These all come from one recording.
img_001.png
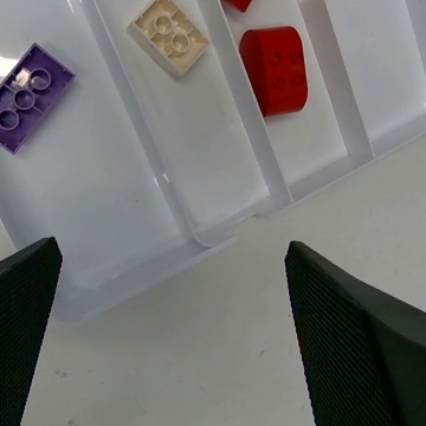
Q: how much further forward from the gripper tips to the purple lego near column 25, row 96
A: Roughly 14.7 centimeters.
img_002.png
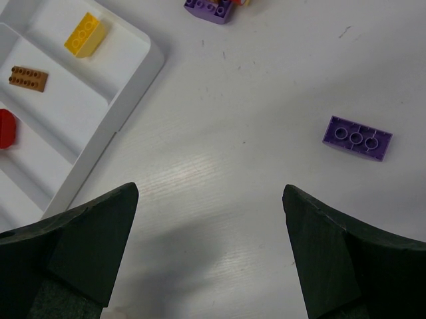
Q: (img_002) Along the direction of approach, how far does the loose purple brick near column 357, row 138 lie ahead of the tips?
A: Roughly 12.0 centimeters.
